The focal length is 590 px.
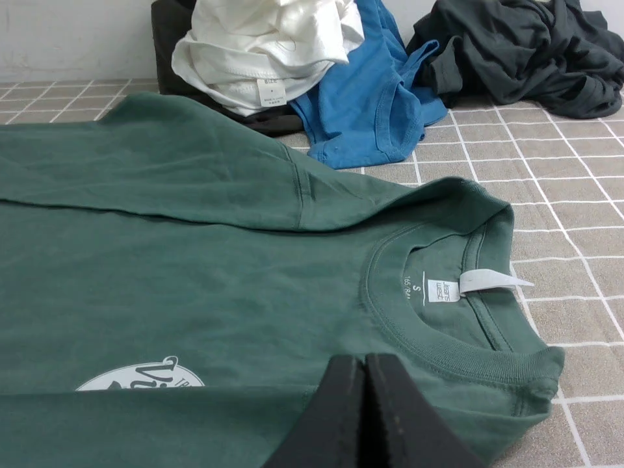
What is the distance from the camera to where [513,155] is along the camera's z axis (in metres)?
0.518

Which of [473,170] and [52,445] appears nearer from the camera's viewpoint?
[52,445]

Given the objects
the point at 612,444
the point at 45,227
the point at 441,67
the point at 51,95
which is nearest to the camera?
the point at 612,444

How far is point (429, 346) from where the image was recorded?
1.039 ft

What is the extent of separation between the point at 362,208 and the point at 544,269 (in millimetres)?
137

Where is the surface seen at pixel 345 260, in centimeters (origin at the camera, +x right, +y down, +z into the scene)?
(2.2, 1.8, 39.4)

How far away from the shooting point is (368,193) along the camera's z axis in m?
0.458

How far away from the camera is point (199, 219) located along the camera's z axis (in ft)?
1.467

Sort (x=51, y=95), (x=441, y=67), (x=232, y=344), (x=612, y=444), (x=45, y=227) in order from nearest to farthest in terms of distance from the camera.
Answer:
(x=612, y=444), (x=232, y=344), (x=45, y=227), (x=441, y=67), (x=51, y=95)

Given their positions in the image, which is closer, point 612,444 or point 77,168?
point 612,444

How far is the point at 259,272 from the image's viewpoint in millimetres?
393

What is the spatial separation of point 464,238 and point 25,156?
0.387 meters

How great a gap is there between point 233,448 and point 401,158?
0.317 m

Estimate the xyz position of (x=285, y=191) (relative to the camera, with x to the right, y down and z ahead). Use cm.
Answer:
(-2.1, -3.3, 46.3)

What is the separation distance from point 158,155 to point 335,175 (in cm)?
15.6

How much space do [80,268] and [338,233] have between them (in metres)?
0.177

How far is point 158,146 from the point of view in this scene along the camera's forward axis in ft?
1.712

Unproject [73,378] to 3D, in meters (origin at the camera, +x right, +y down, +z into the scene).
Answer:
(-0.128, 0.078, 0.326)

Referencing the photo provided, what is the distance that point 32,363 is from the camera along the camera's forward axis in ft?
1.109

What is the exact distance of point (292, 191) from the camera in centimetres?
46.2

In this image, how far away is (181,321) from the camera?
357 mm

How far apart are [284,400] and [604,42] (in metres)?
0.528

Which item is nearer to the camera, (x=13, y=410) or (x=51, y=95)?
(x=13, y=410)
